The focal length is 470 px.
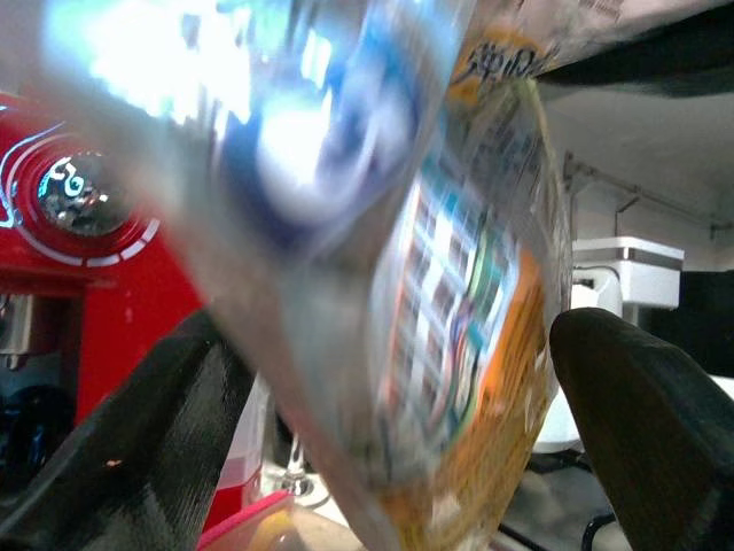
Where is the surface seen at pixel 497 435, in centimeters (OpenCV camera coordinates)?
(2.9, 3.7, 10.8)

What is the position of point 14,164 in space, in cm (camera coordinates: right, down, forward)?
(-19.9, -6.4, 25.7)

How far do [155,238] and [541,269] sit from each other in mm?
260

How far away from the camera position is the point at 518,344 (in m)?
0.109

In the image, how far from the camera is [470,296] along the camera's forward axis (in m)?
0.097

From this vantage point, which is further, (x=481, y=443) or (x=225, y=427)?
(x=481, y=443)

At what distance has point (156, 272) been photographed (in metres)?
0.301

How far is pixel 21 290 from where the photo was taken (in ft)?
0.912

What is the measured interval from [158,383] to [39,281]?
10.70 inches

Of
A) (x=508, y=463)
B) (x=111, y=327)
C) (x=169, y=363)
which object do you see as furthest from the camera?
(x=111, y=327)

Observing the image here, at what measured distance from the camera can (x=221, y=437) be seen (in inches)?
3.15

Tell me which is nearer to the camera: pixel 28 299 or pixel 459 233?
pixel 459 233

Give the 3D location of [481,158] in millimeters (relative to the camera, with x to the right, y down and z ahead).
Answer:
(23, -25, 99)

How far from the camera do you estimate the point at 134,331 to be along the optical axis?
29.7 centimetres

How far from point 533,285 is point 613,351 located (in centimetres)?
3.5

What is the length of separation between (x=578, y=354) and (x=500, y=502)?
0.053 metres

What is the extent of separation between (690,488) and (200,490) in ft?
0.227

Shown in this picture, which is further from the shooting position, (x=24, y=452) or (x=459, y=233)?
(x=24, y=452)

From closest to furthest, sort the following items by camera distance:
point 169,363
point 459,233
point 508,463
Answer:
1. point 169,363
2. point 459,233
3. point 508,463

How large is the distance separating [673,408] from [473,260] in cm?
4.5

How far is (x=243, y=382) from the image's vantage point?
0.087 m

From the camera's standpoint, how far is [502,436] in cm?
11.0

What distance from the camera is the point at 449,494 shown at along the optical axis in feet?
0.323
